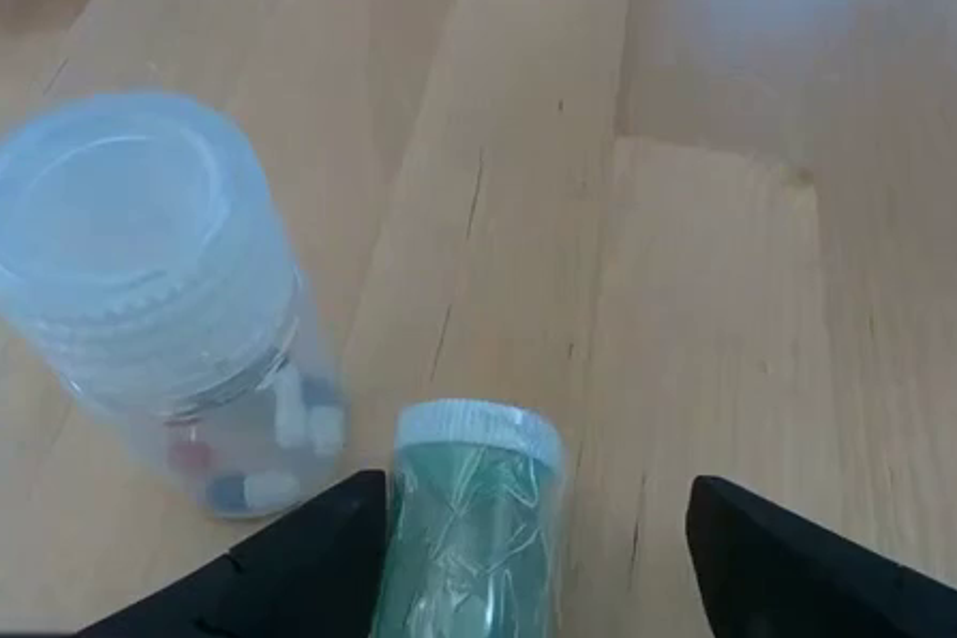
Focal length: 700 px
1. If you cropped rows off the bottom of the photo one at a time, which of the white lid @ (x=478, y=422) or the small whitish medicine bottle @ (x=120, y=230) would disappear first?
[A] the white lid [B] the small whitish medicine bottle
[A]
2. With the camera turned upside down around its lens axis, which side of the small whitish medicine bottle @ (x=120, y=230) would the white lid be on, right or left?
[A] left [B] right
[A]
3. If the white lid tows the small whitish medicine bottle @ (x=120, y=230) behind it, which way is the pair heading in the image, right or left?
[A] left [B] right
[B]
